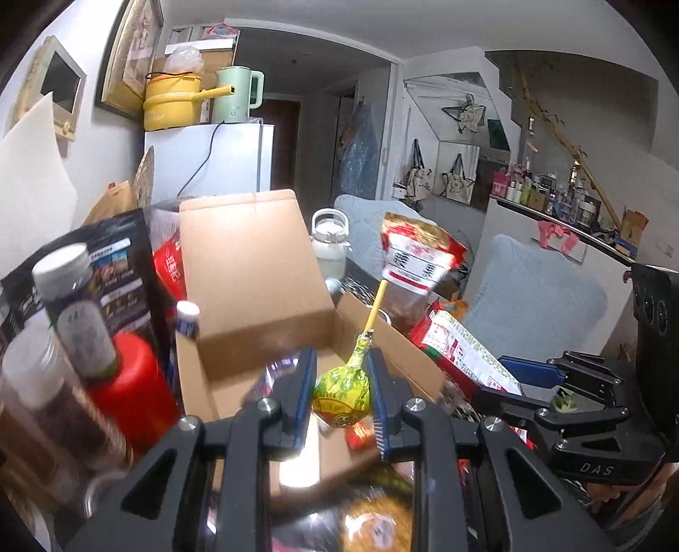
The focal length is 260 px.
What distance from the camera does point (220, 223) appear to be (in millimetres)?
406

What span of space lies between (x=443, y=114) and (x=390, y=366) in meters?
2.488

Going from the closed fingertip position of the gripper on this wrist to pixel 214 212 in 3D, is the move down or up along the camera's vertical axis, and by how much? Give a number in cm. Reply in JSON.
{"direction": "up", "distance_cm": 16.6}

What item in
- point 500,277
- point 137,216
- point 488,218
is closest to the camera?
point 137,216

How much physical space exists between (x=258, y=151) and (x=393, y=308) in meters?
0.802

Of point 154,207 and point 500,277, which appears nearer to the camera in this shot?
point 154,207

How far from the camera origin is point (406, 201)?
81.75 inches

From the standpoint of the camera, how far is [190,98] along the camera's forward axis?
617mm

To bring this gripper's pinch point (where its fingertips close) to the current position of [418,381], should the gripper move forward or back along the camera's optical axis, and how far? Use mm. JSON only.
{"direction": "forward", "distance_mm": 170}

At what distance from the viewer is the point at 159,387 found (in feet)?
0.702

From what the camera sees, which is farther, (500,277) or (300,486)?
(500,277)

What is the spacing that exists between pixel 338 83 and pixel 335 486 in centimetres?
331.1

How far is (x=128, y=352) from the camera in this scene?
0.647ft

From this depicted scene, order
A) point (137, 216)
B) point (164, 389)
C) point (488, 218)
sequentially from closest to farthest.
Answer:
point (164, 389)
point (137, 216)
point (488, 218)

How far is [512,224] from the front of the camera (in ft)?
4.686

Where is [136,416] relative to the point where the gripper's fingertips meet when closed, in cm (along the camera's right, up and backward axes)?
(-19.9, -9.2, -4.4)

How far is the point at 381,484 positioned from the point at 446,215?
7.911ft

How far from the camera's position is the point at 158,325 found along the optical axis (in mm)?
303

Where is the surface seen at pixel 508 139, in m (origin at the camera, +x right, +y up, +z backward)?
(1.262, 1.095, -1.393)

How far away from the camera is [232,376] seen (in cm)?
38.0

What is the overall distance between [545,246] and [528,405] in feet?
5.240

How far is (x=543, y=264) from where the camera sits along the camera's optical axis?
617 mm

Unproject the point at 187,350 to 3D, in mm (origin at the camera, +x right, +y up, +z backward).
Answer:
(-191, -81, -285)

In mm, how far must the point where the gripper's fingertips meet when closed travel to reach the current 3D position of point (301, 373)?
34

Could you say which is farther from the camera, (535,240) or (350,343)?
(535,240)

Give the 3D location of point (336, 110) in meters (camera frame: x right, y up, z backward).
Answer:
(-0.019, 2.178, -2.684)

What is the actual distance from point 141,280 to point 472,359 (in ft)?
1.205
